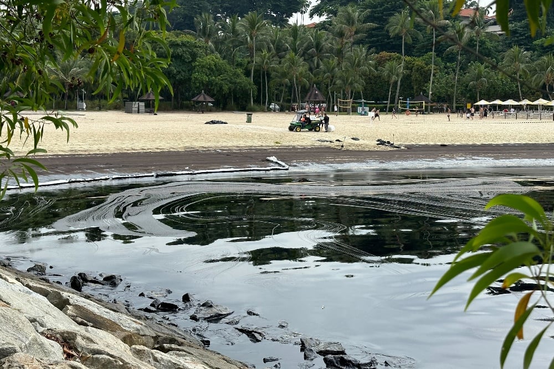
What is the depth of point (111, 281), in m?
8.602
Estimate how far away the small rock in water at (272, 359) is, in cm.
618.0
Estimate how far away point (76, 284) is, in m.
8.289
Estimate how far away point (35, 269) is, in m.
9.062
